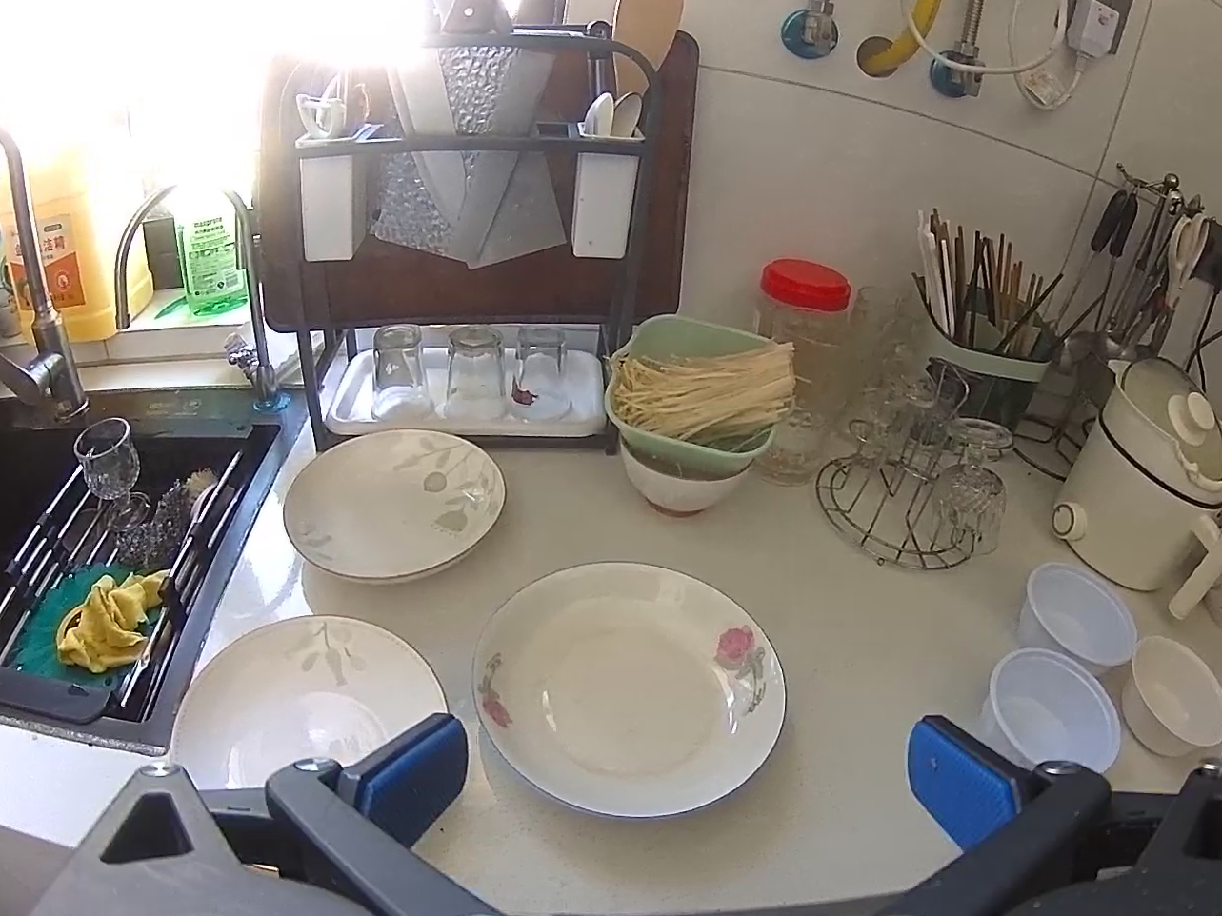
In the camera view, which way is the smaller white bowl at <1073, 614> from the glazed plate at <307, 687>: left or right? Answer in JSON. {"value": "right"}
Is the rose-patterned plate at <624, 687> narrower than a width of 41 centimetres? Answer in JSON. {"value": true}
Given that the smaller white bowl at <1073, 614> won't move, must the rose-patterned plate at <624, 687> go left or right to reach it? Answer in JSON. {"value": "right"}
